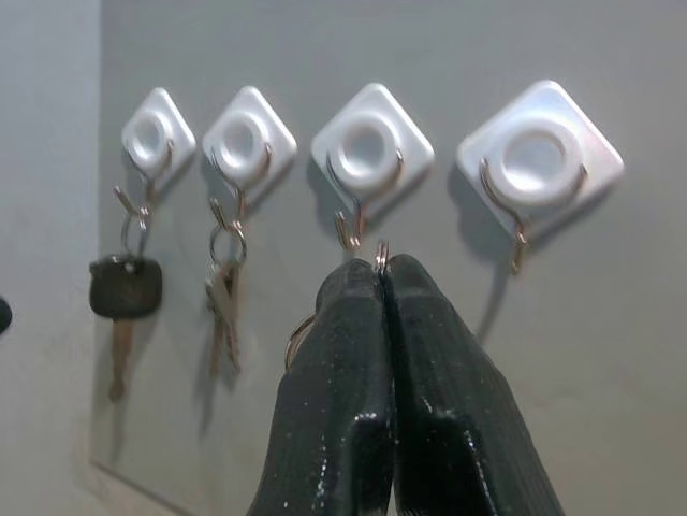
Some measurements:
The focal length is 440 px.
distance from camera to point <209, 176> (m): 0.21
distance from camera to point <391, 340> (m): 0.07
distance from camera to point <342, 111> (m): 0.18
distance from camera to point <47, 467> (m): 0.29
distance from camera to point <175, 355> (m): 0.23
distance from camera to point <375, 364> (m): 0.06
